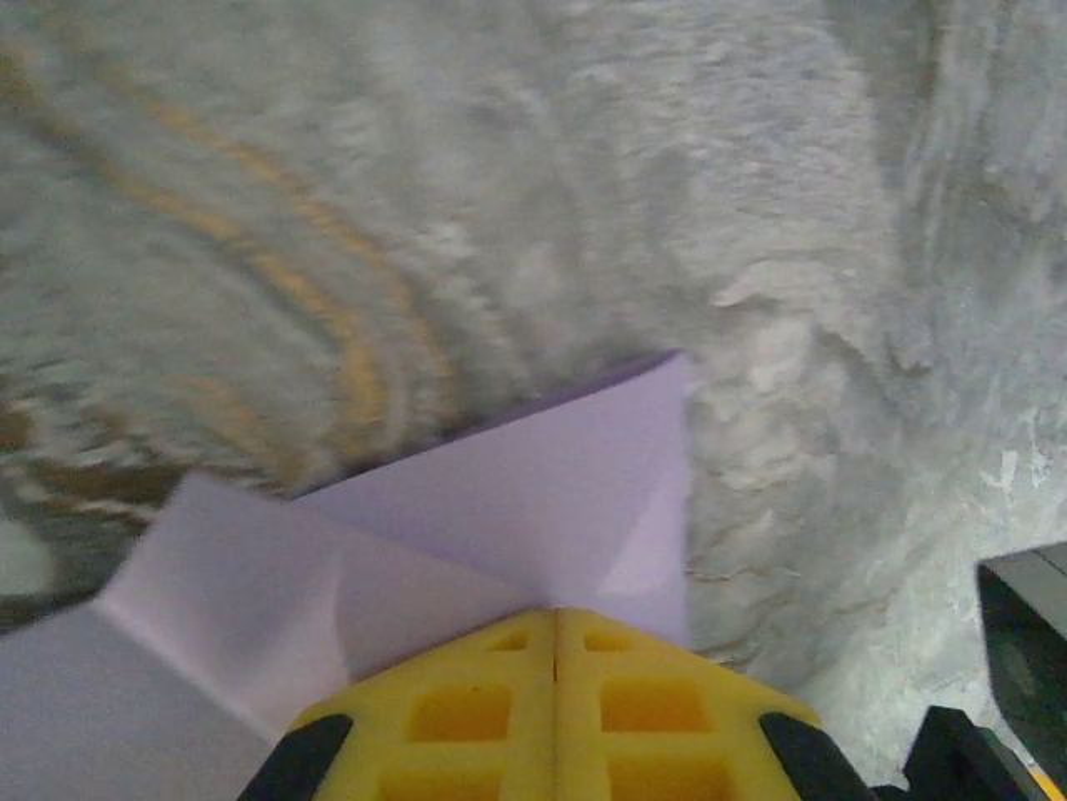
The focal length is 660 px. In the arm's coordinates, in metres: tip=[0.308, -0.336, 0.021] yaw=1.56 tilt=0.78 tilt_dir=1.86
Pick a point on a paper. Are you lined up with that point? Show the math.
Paper: at (500, 501)
Spot straight below the gripper: (520, 628)
Offset right in the image: about -0.006 m
Offset up in the image: about 0.023 m
Image right, in the arm's axes = (cos(yaw), sin(yaw)) = (cos(1.56), sin(1.56)) = (0.011, 1.000)
Image up, in the arm's axes = (-sin(yaw), cos(yaw)) = (-1.000, 0.011)
Move = offset right * image right + offset up * image up = -0.006 * (0.011, 1.000) + 0.023 * (-1.000, 0.011) = (-0.023, -0.006) m
Goal = tip + move = (0.308, -0.336) + (-0.023, -0.006) = (0.285, -0.342) m
Length of the move = sqrt((-0.023)^2 + (-0.006)^2) = 0.024 m
Lined up (within 0.02 m)? 0.024 >= 0.02, so no
